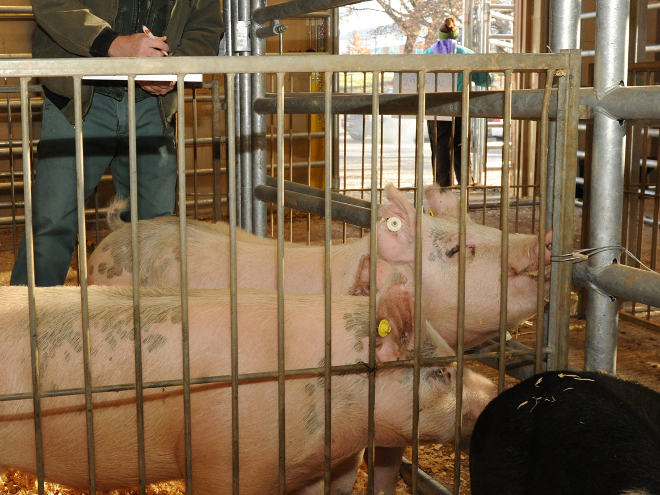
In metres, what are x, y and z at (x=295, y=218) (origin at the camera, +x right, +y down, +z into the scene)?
(-0.33, -0.27, 7.84)

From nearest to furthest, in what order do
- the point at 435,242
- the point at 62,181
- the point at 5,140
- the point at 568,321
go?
the point at 568,321, the point at 435,242, the point at 62,181, the point at 5,140

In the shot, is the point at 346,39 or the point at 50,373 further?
the point at 346,39

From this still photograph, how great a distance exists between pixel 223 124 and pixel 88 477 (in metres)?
3.47

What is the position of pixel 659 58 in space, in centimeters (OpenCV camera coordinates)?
(440, -252, 1108)

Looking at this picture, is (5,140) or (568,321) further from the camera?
(5,140)

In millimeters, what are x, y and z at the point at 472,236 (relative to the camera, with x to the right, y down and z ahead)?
(416, -33, 2428)

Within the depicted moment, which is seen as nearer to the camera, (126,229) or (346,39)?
(126,229)

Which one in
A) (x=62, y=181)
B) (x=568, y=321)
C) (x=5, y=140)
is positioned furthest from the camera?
(x=5, y=140)

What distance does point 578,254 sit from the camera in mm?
1750

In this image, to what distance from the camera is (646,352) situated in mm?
3968

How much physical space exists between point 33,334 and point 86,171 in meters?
1.54

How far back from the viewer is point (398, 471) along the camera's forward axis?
2.62 metres

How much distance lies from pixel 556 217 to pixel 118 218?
1853mm

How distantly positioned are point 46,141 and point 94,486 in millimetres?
1610

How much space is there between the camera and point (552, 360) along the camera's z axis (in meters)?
1.92

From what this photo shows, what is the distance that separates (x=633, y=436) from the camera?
1.39 metres

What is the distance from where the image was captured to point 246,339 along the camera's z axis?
74.5 inches

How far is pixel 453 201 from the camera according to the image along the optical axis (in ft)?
9.14

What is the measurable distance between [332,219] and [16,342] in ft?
3.89

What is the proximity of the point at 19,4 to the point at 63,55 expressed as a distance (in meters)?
5.09

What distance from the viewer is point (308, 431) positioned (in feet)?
6.08

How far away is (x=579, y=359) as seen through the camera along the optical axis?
151 inches
